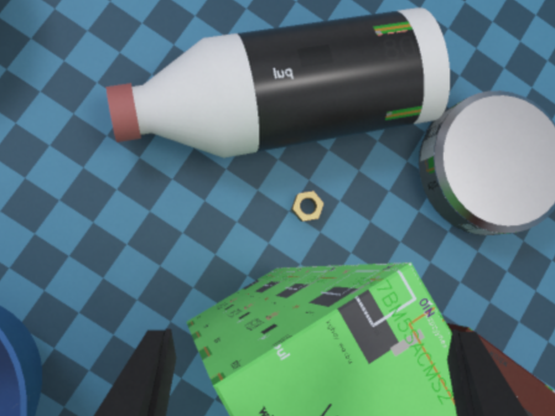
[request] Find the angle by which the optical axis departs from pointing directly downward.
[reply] about 10°
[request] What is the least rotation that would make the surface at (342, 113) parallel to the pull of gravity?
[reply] about 43°
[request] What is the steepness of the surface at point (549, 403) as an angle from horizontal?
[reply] about 0°
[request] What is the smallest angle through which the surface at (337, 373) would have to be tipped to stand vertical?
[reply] about 90°
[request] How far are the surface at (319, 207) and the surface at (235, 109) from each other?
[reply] about 89 mm
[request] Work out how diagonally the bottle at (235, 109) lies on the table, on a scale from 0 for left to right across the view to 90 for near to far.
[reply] about 12°
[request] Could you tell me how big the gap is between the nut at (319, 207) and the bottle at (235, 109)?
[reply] about 30 mm
